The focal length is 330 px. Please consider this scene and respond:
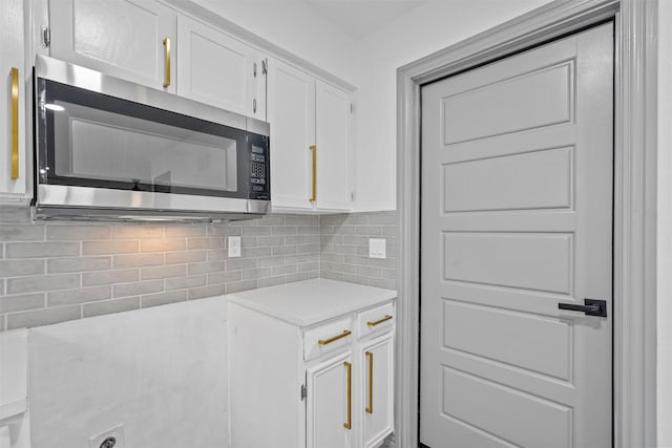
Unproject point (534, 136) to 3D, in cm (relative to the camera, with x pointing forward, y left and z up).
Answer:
(150, -90, 39)

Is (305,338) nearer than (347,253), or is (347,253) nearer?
(305,338)

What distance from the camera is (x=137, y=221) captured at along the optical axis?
4.75 ft

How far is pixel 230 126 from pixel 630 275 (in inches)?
64.9

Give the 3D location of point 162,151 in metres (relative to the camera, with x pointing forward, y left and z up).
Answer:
(1.19, 0.62, 0.26)

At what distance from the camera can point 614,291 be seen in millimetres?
1308

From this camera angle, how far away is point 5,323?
116 centimetres

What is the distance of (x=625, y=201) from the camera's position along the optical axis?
1233mm

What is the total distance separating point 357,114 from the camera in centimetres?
210

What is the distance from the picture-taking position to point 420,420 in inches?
75.9

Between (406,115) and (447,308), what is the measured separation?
1101 mm

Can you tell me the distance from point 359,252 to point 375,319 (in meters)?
0.47

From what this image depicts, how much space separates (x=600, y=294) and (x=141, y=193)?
1.80 meters

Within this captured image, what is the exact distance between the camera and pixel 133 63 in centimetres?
118

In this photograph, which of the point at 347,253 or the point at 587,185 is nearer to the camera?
the point at 587,185

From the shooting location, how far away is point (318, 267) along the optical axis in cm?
233

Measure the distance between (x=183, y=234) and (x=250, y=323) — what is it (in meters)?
0.54

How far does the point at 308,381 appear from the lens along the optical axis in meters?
1.40

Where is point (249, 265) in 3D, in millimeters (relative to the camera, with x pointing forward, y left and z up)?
(1898, 495, -240)

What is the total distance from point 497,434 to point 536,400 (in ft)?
0.94
